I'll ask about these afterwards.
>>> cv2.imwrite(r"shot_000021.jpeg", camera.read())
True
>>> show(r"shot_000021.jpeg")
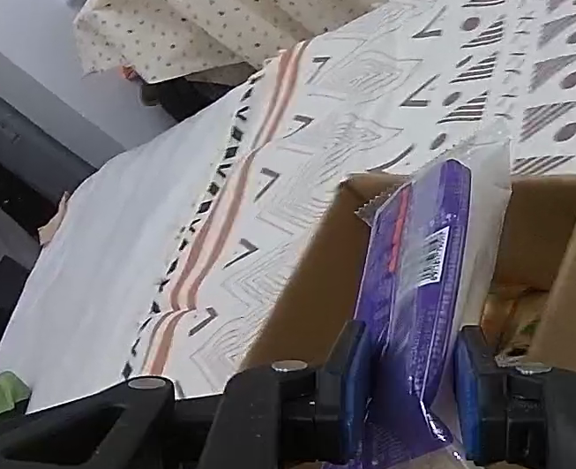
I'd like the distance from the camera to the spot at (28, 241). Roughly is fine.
The spot at (28, 241) appears at a camera distance of 2.8 metres.
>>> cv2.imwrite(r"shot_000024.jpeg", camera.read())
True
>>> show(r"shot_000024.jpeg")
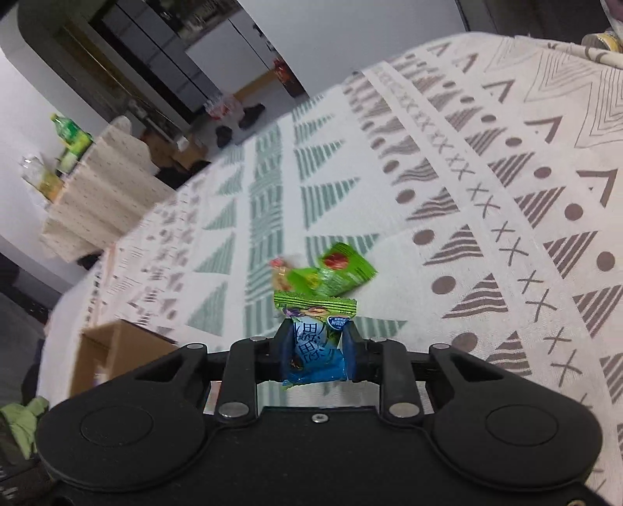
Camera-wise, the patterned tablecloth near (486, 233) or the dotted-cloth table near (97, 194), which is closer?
In the depth comparison of the patterned tablecloth near (486, 233) and the dotted-cloth table near (97, 194), the closer one is the patterned tablecloth.
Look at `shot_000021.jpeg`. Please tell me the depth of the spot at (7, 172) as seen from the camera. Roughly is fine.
The camera is separated from the spot at (7, 172) by 2.5 metres.
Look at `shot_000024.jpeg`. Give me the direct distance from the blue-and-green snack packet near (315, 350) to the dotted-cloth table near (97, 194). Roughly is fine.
distance from the blue-and-green snack packet near (315, 350) to the dotted-cloth table near (97, 194) is roughly 0.9 metres
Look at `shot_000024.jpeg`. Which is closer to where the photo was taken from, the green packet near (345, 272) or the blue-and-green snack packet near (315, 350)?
In the comparison between the green packet near (345, 272) and the blue-and-green snack packet near (315, 350), the closer to the camera is the blue-and-green snack packet.
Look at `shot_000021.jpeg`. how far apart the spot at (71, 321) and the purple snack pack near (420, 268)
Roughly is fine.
Straight-line distance, the spot at (71, 321) to the purple snack pack near (420, 268): 0.9 metres.
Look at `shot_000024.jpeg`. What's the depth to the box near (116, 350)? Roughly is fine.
From the lens, the box near (116, 350) is about 0.2 metres away.
